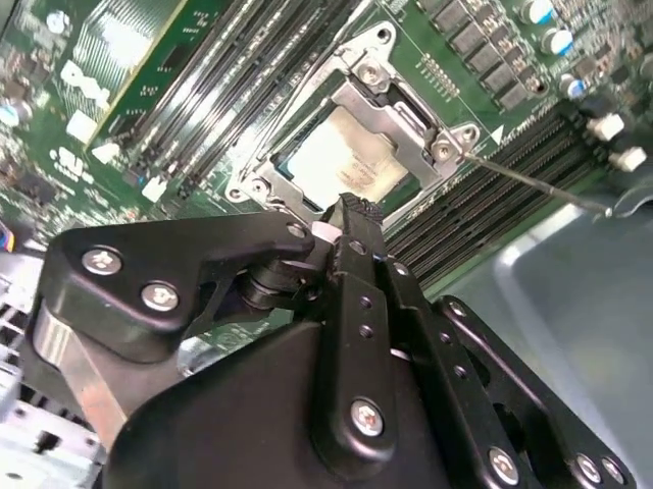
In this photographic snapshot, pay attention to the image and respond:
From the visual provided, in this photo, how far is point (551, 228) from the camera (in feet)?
0.652

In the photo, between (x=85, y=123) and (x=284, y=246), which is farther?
(x=85, y=123)

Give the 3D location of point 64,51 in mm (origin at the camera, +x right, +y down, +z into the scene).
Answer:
(-103, -76, 159)

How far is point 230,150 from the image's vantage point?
180 millimetres

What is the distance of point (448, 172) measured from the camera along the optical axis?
0.184m

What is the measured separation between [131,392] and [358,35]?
0.143 m

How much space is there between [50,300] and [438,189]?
161 mm

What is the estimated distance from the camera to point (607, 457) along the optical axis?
0.085m

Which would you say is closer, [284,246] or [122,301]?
[122,301]

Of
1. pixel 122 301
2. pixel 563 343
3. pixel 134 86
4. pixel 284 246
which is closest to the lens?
pixel 122 301

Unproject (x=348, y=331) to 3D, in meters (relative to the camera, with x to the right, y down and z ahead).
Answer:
(0.005, 0.017, 0.079)

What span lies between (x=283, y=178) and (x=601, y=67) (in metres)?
0.137

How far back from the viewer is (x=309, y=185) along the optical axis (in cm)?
18.3

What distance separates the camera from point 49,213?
20.0cm

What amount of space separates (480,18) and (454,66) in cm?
1.8

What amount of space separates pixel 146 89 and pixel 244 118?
0.040 m

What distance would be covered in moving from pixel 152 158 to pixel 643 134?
0.215m

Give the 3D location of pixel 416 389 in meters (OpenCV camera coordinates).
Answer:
(0.019, 0.031, 0.084)

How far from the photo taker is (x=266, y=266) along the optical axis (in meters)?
0.105

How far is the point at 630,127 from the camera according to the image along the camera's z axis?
16.2 centimetres

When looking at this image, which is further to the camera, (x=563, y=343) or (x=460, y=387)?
(x=563, y=343)

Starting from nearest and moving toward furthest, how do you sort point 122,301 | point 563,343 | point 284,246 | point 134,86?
point 122,301
point 284,246
point 134,86
point 563,343

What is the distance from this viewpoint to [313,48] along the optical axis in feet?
0.514
